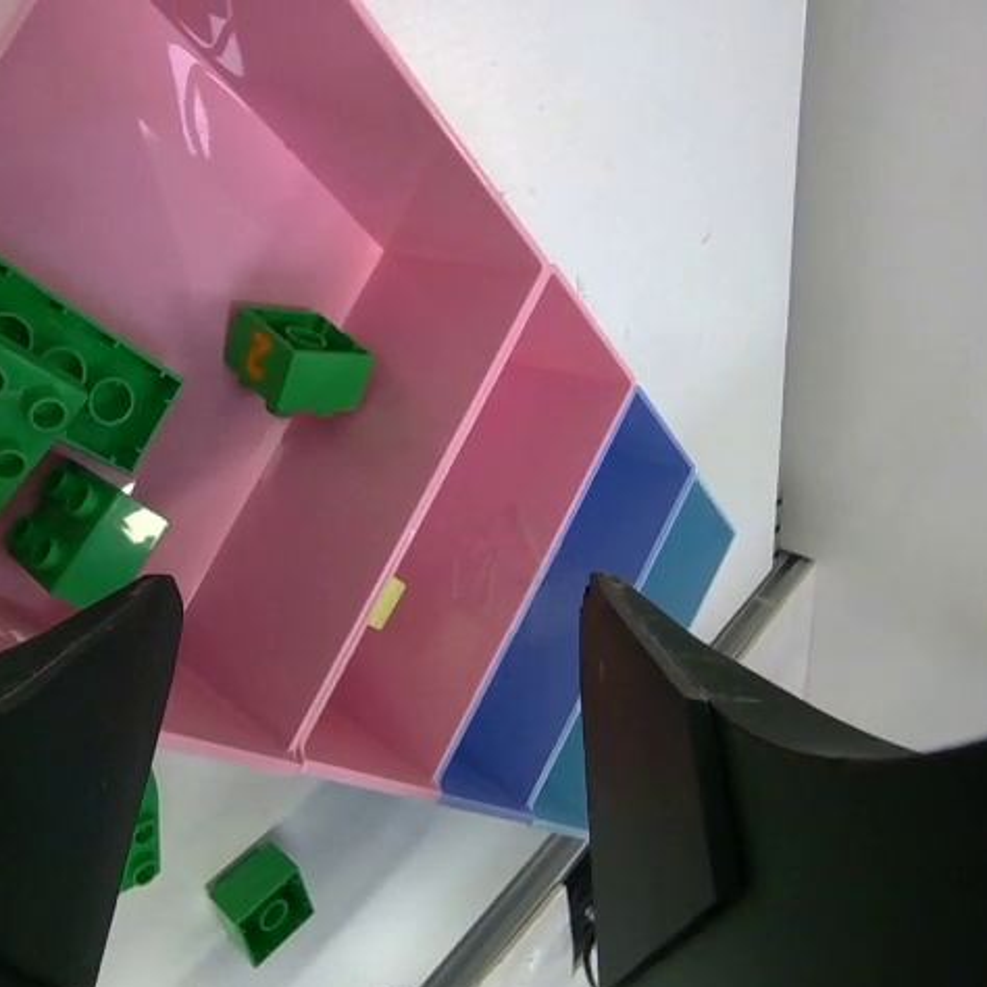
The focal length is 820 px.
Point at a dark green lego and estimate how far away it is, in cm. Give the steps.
Pixel: (288, 355)
Edge pixels: (225, 354), (369, 373)
Size in the image = sqrt((369 - 225)^2 + (373 - 354)^2) = 145 px
Actual size ≈ 4.5 cm
Depth = focal length * actual size / size in the image = 820 * 4.5 / 145 = 25.4 cm
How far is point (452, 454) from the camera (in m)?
0.238
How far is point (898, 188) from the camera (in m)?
0.532
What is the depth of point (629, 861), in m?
0.109
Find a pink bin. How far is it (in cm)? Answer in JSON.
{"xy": [178, 161], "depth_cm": 22.6}
